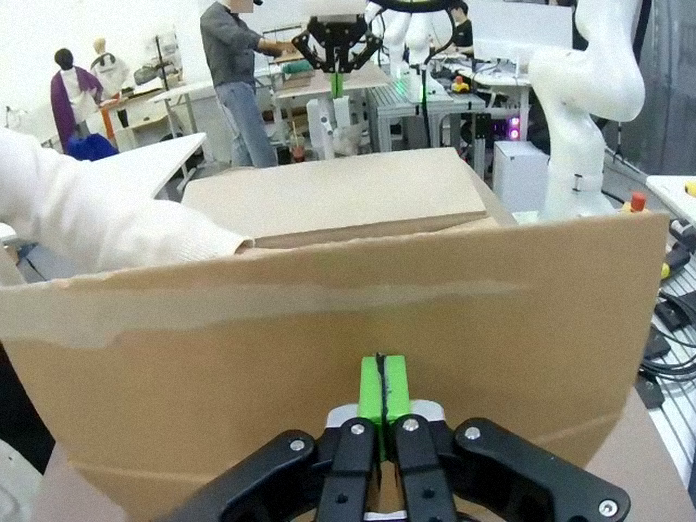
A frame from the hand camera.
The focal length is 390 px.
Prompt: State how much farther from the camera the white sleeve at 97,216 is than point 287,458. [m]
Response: The white sleeve at 97,216 sits 0.24 meters further back.

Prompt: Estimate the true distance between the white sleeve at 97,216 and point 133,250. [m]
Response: About 0.06 meters apart.

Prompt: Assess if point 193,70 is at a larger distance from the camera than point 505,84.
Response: Yes

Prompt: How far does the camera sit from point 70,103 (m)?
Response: 3.01 meters, roughly.

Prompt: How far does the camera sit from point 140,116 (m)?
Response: The depth is 3.30 meters.

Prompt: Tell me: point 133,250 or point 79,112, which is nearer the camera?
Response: Point 133,250 is closer.

